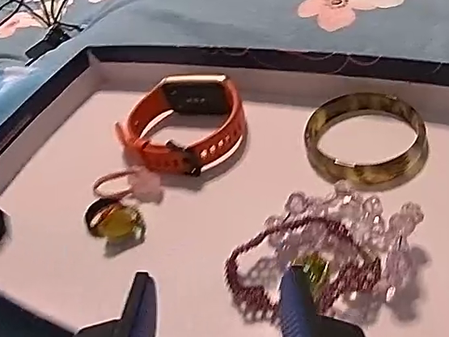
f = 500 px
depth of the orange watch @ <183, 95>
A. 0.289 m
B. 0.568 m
A. 0.289 m

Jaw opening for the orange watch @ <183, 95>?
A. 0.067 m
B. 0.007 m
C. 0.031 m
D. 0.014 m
A. 0.067 m

